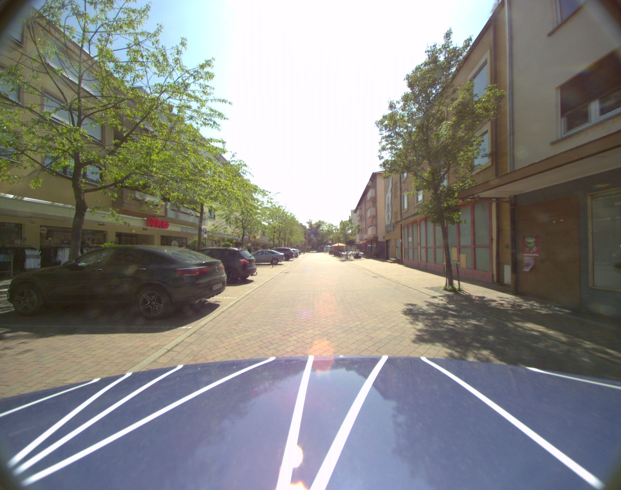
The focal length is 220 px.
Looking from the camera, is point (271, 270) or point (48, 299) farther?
point (271, 270)

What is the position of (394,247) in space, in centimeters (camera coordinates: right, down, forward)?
(863, -5, 2277)

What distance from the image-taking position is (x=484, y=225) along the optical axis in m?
8.82

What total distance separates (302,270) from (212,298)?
1186 centimetres

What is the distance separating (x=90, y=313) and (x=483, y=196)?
35.4 ft

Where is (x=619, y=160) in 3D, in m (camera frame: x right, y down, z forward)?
(4.98, -1.40, 3.53)

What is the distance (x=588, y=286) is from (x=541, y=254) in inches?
47.5

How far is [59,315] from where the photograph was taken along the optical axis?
5.42 metres

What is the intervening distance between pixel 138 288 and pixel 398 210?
68.8 ft

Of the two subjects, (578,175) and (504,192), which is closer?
(578,175)

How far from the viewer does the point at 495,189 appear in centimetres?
551

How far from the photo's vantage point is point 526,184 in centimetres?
482

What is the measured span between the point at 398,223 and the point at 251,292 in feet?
48.5

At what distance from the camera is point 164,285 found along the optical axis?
4565mm

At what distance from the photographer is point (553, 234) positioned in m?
5.57

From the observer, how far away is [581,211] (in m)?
4.98

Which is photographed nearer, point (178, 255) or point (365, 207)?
point (178, 255)

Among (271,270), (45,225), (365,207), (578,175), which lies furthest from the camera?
(365,207)

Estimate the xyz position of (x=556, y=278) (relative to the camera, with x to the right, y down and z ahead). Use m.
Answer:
(6.18, 0.79, 5.50)

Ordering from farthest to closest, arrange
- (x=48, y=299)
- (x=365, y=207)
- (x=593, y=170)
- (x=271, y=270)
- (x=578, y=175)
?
1. (x=365, y=207)
2. (x=271, y=270)
3. (x=48, y=299)
4. (x=578, y=175)
5. (x=593, y=170)

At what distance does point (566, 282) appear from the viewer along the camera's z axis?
529 cm

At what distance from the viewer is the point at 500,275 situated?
7942mm

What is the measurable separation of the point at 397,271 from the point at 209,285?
41.4ft
